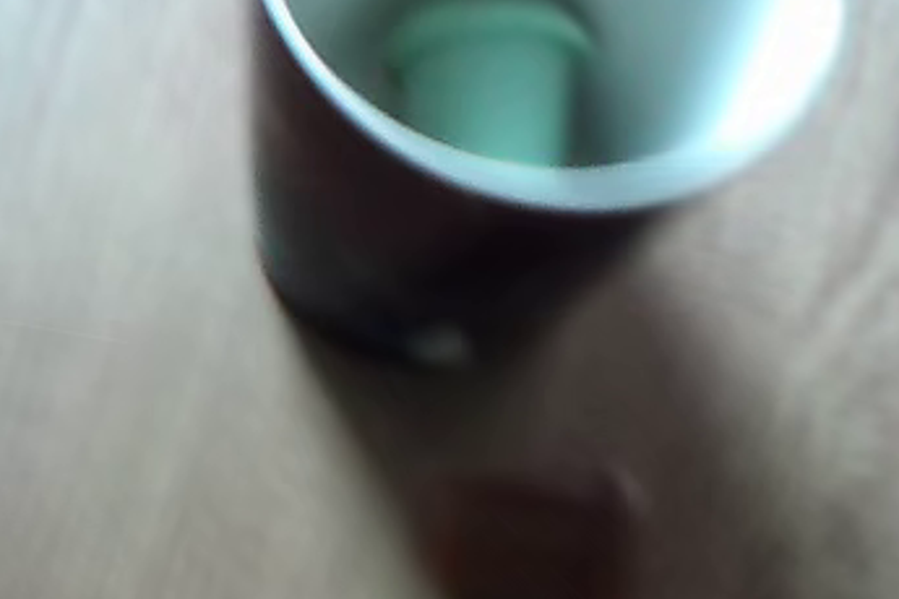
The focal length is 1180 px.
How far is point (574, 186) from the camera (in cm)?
14.8
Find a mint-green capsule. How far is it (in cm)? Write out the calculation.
Position in the image: (488, 71)
Endpoints: (383, 48), (574, 88)
Span in pixels = sqrt((574 - 383)**2 + (88 - 48)**2) = 195 px
True span ~ 3.4 cm
Distance = focal length * true span / span in pixels = 1180 * 3.4 / 195 = 20.6 cm
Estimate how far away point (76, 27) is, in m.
0.238
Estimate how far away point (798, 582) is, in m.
0.220
